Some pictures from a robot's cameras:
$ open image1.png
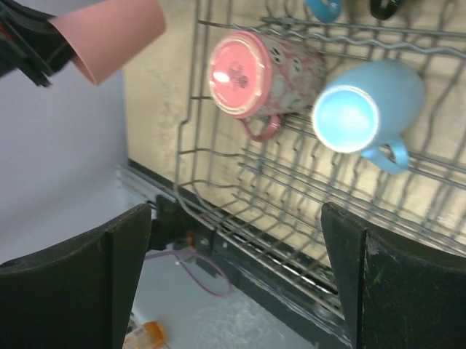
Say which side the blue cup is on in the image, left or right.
Right
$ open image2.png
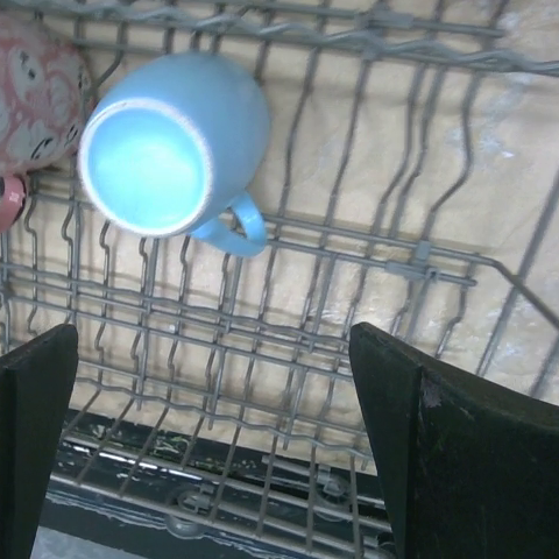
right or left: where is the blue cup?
Left
